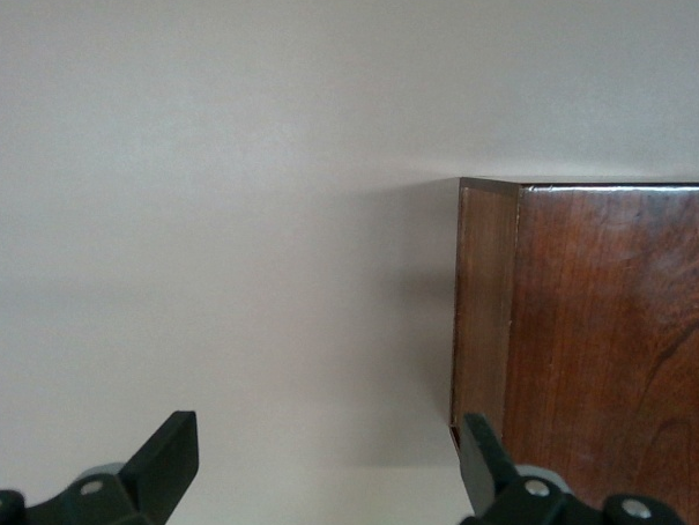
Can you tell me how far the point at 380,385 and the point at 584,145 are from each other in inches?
15.91

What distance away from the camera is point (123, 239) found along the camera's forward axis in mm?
579

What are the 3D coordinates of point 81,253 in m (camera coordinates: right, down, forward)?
(-0.348, -0.011, 0.583)

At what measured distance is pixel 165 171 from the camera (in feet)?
1.84

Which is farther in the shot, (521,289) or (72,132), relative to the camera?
(72,132)

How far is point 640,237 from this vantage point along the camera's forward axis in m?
0.35

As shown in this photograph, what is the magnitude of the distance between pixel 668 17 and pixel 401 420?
1.954 ft

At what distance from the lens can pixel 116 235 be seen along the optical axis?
57.7 centimetres

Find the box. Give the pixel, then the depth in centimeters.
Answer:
[608,332], 37.0 centimeters

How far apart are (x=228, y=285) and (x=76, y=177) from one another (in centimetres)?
22.9

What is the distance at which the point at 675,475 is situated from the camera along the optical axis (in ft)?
1.30

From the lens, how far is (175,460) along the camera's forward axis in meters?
0.13

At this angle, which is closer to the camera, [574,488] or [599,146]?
[574,488]

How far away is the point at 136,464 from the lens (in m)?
0.12

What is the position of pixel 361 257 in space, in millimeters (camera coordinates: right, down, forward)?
(15, -7, 577)

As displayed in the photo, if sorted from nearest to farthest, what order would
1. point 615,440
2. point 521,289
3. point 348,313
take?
point 521,289, point 615,440, point 348,313

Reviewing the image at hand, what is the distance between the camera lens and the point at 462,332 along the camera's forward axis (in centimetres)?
54.5

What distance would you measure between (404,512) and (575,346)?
1.400 ft
